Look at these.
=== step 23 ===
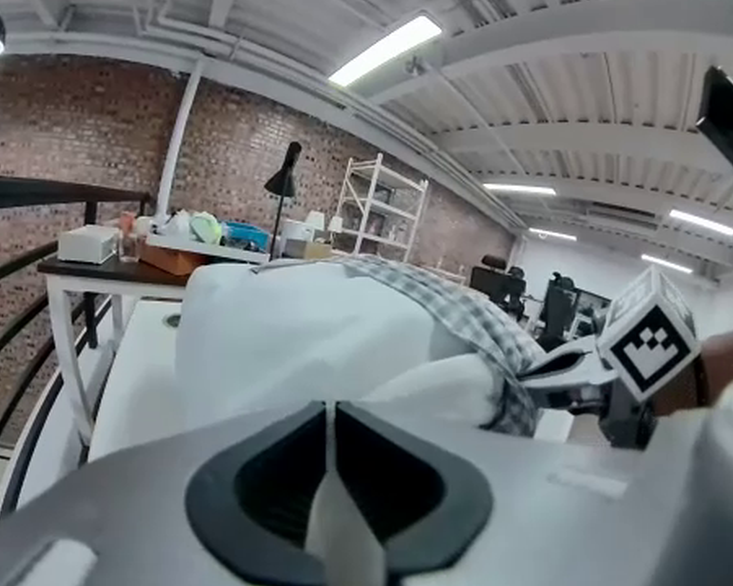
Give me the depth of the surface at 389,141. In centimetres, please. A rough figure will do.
343
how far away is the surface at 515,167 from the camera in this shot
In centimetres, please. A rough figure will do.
396
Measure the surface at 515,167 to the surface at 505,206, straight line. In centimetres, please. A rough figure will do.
132
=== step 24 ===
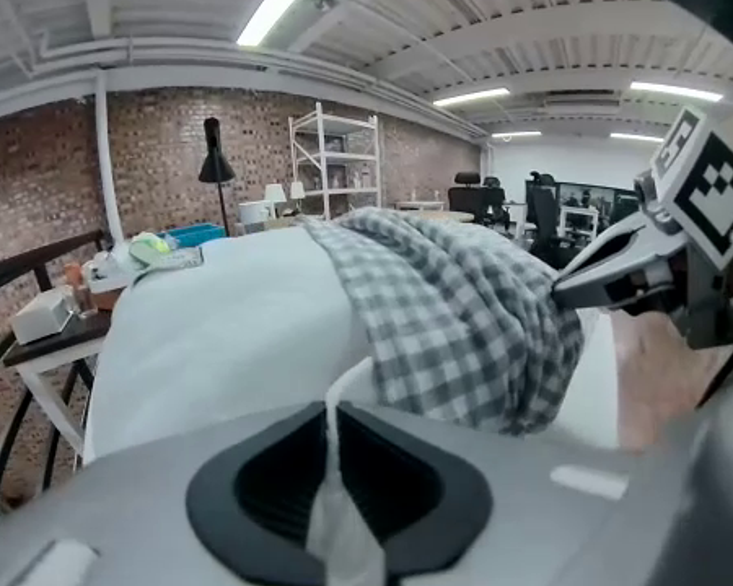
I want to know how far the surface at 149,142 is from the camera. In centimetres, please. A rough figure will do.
163
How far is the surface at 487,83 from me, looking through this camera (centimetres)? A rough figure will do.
331
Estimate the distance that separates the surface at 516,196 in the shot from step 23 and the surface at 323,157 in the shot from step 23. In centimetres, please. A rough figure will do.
448
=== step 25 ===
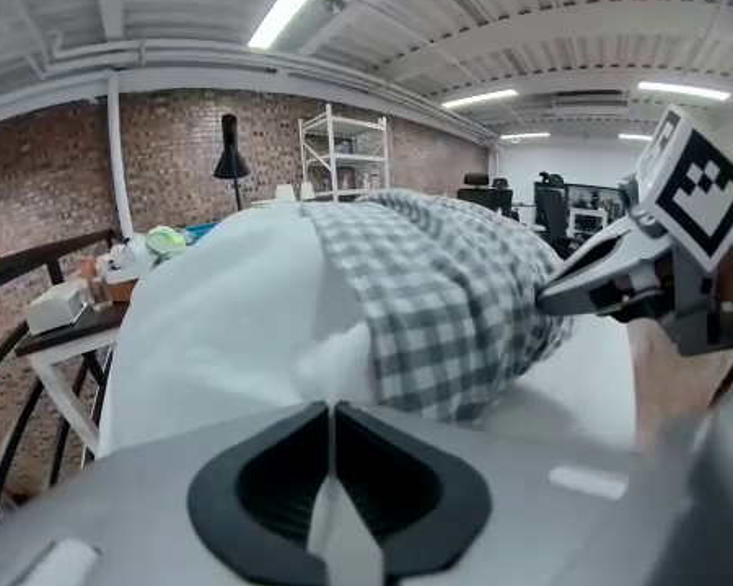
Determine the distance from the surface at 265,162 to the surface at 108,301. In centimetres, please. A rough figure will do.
266
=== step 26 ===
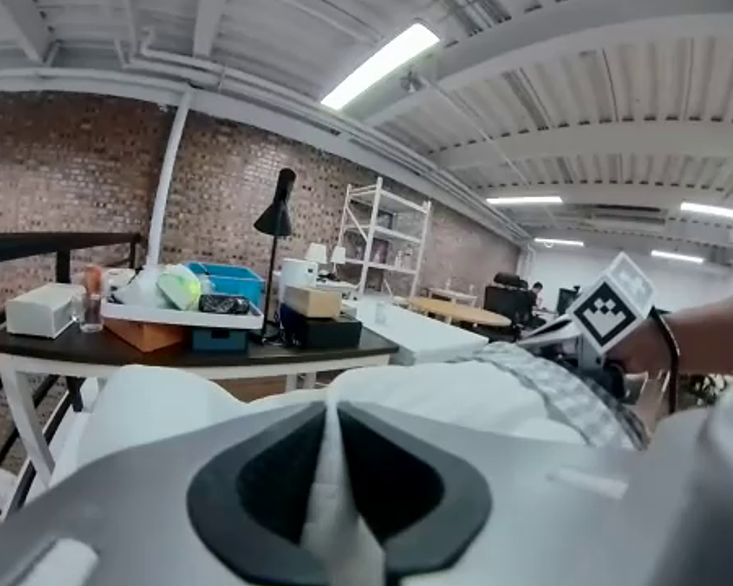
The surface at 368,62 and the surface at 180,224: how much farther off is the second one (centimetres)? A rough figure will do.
73
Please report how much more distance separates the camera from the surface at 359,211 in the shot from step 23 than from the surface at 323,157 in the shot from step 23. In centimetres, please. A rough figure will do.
53
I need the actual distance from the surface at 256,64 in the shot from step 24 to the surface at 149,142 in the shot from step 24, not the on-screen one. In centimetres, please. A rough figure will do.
146
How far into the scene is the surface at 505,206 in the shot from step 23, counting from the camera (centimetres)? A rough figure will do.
517
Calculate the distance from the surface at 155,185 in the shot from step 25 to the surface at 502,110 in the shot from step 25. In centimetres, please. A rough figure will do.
635
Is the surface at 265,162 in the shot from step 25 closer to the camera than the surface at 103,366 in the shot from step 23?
No.
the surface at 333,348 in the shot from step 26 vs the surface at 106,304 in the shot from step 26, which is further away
surface at 333,348 in the shot from step 26
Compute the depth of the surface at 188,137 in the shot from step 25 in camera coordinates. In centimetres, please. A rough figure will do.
190
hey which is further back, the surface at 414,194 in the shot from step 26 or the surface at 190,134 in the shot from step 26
surface at 414,194 in the shot from step 26
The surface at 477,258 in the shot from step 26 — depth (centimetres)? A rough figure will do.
549
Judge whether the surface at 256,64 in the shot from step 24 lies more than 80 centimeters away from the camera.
Yes.
